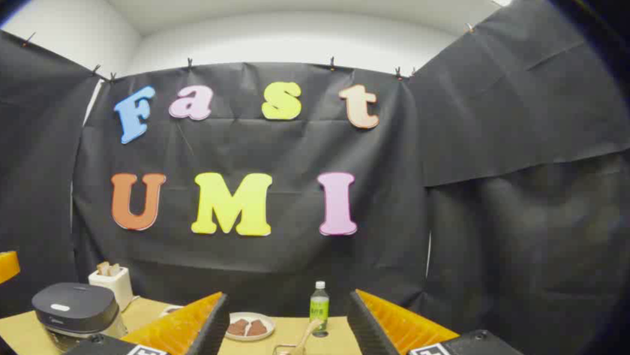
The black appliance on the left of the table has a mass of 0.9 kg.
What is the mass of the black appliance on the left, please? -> It is 0.9 kg.
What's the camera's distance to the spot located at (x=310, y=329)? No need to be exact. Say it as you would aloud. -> Four hundred seventy-seven millimetres.
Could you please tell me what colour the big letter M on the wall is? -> The letter M is yellow.
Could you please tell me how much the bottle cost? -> Sorry, I can't tell from the photo.
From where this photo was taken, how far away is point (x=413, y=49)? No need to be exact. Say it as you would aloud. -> One thousand seven hundred forty-nine millimetres.
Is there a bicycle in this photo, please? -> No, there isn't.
